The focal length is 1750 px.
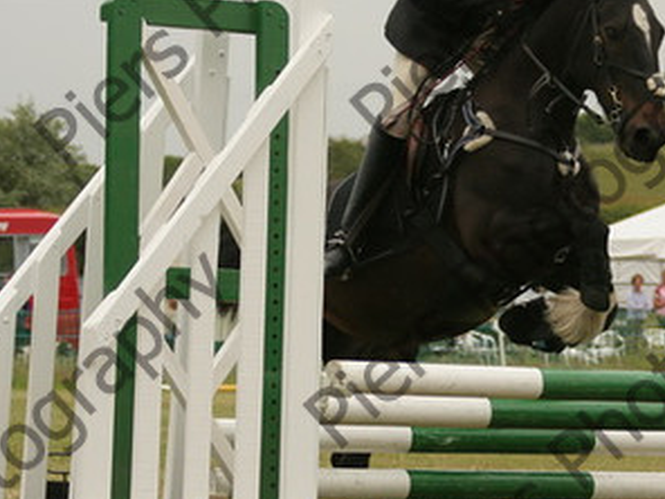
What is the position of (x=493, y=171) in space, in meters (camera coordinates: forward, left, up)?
(5.55, -0.51, 0.25)

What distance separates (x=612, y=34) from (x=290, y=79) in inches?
57.9

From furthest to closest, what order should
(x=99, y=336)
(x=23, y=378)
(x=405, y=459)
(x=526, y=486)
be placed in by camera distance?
(x=23, y=378) → (x=405, y=459) → (x=526, y=486) → (x=99, y=336)

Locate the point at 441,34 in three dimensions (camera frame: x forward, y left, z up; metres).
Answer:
(5.92, -0.37, 0.73)

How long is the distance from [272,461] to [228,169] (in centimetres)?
74

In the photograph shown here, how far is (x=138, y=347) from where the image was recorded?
4.13 m

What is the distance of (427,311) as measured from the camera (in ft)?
19.6

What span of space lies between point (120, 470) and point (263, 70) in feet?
3.40

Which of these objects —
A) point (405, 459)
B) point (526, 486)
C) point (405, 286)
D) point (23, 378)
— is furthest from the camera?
point (23, 378)

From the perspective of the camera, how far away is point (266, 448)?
4.35 meters

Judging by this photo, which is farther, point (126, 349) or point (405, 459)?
point (405, 459)

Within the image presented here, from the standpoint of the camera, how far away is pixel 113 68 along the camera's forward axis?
13.8 ft

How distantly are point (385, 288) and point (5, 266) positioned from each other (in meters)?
16.8

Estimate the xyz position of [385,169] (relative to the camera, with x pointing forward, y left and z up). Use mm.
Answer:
(5929, -179, 270)

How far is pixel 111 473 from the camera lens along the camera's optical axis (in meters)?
4.15

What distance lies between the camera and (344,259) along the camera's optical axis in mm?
6006

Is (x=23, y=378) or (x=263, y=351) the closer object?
(x=263, y=351)

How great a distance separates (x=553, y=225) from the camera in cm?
546

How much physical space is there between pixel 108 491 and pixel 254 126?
92 cm

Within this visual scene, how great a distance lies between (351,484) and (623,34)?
1.68 m

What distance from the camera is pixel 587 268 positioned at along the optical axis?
5353mm

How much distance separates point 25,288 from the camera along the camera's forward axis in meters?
4.90

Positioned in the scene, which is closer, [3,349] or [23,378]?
[3,349]
